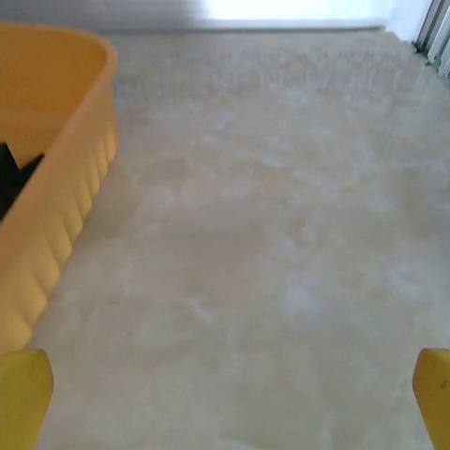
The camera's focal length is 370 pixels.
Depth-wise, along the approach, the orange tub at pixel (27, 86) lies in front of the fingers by 8 inches.
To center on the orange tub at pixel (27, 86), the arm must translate left.
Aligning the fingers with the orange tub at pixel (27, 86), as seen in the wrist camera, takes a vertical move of 2 inches up.
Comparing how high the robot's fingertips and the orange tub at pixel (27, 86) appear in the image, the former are lower.
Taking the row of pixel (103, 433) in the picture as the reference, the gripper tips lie above it.
